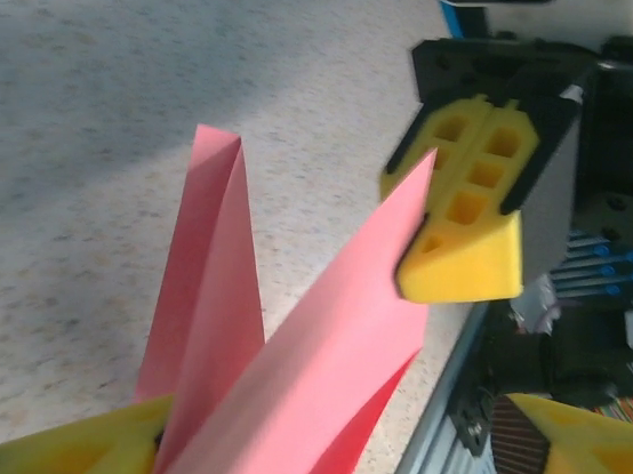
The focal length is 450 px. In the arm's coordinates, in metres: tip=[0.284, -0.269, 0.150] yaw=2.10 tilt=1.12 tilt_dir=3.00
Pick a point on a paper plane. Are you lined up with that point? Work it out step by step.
Paper plane: pixel (312, 367)
Where the gripper would land if lowered vertically: (79, 401)
Offset right in the image ≈ -0.006 m (measured in the arm's xy plane; from this camera angle, the point appears right of the landing spot)
Offset up in the image ≈ 0.010 m
Image right, in the arm's axes = (cos(yaw), sin(yaw)) = (cos(2.10), sin(2.10)) = (-0.505, 0.863)
Image up, in the arm's axes = (-sin(yaw), cos(yaw)) = (-0.863, -0.505)
Move = offset right × image right + offset up × image up = -0.006 × (-0.505, 0.863) + 0.010 × (-0.863, -0.505) = (-0.006, -0.010) m
Target = tip + move = (0.284, -0.269) + (-0.006, -0.010) = (0.278, -0.279) m
Distance to move = √((-0.006)² + (-0.010)²) = 0.012 m
Lined up (within 0.02 m)? 0.012 < 0.02, so yes
